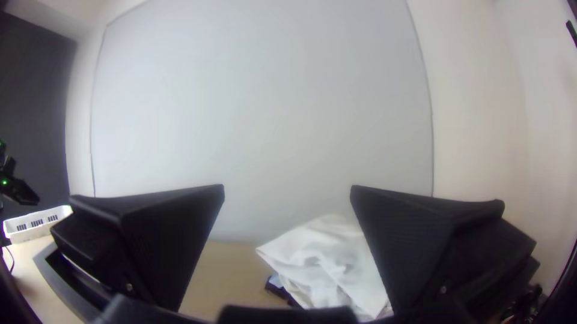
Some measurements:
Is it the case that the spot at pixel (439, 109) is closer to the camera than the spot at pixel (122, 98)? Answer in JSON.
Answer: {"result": true}
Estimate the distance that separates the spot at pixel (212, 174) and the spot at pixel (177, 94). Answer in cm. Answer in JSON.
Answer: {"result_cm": 38.5}
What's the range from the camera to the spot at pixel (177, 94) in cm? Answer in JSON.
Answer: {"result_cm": 79.5}
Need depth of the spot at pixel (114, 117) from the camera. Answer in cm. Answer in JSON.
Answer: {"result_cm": 84.5}
